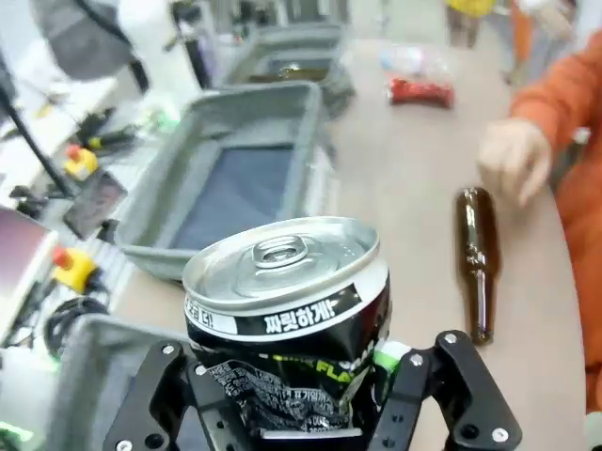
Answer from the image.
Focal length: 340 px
is the spot at 253,80 behind the spot at 562,241 depth-wise Yes.
is the spot at 478,432 behind the spot at 484,357 depth-wise No.
is the spot at 150,136 behind the spot at 29,231 depth-wise Yes.
The spot at 561,215 — depth? 0.408 m.
Estimate the distance that separates the spot at 150,136 and the spot at 253,80. 0.347 m.
If I drew a straight line from the spot at 478,432 to the spot at 29,231, how long would it be? 0.878 m.
